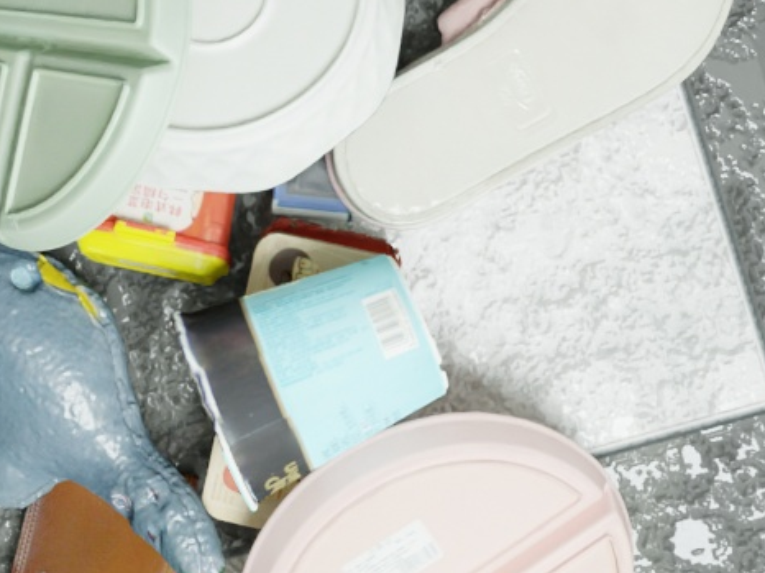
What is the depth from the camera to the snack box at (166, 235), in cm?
87.8
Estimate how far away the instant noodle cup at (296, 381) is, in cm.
78.8
